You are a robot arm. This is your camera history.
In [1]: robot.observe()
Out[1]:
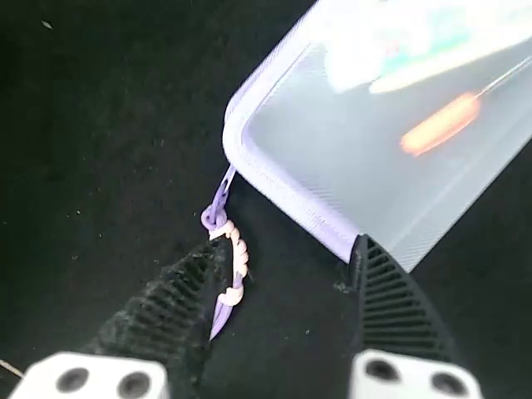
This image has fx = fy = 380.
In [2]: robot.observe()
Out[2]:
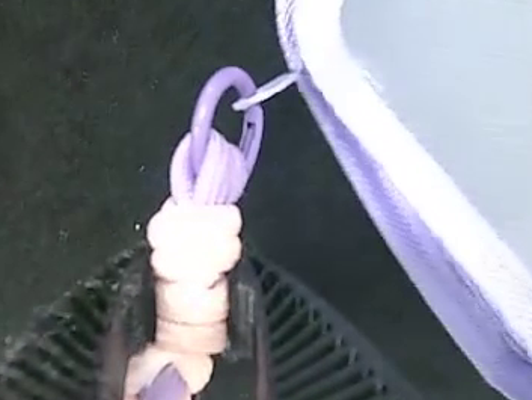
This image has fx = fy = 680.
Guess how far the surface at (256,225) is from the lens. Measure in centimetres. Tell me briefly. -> Roughly 23.4 cm.
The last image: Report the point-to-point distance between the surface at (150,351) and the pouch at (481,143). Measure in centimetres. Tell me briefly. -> 13.9 cm
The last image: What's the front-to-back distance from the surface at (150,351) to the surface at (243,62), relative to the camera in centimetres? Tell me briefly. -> Around 9.1 cm, I think.
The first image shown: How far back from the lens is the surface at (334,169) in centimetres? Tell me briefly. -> About 20.1 cm from the camera.
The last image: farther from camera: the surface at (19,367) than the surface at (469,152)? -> no
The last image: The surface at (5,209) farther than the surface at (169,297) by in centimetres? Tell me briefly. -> Around 10.1 cm, I think.
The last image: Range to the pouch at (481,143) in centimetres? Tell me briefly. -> Roughly 22.2 cm.
